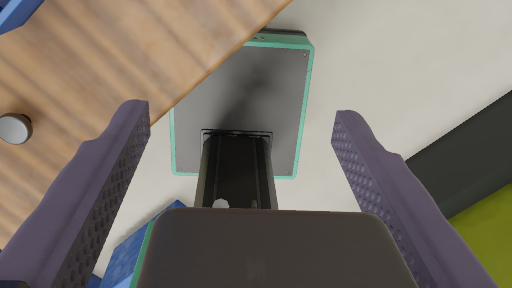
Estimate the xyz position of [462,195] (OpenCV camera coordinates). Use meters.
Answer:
(0.672, 0.168, 1.234)

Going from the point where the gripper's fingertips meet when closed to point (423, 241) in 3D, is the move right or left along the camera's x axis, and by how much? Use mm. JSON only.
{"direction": "right", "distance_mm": 48}

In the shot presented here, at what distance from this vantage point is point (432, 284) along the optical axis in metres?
0.085

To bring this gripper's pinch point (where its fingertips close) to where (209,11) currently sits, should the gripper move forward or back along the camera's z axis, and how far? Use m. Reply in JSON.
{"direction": "forward", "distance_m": 0.276}

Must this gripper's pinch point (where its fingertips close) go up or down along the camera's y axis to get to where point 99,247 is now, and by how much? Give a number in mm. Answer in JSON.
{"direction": "down", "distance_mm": 38}

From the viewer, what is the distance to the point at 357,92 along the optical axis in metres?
1.343

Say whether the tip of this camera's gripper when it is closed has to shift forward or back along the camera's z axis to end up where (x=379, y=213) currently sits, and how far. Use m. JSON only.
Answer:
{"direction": "back", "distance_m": 0.054}

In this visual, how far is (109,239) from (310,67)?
3.772ft

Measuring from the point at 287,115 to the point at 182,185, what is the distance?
60.4 cm

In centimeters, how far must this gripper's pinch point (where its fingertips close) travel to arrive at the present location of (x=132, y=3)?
33.7

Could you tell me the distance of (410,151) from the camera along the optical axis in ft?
4.834

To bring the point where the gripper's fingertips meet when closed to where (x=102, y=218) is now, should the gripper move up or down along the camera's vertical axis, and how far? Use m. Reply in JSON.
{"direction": "down", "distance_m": 0.030}

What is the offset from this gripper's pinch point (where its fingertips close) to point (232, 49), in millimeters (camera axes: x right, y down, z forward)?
(-23, -107, 300)

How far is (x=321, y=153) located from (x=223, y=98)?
544 mm

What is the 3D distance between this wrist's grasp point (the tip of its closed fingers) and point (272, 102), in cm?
92.5

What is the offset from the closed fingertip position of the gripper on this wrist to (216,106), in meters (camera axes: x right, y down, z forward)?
(-0.107, -0.098, 0.915)

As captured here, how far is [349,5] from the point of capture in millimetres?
1198

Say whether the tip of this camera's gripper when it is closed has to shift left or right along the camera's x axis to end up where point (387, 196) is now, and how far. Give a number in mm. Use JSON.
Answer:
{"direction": "right", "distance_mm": 44}

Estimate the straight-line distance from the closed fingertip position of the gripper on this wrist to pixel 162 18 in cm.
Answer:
32.7

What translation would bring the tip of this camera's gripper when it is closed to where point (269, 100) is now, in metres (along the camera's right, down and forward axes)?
(0.044, -0.115, 0.913)
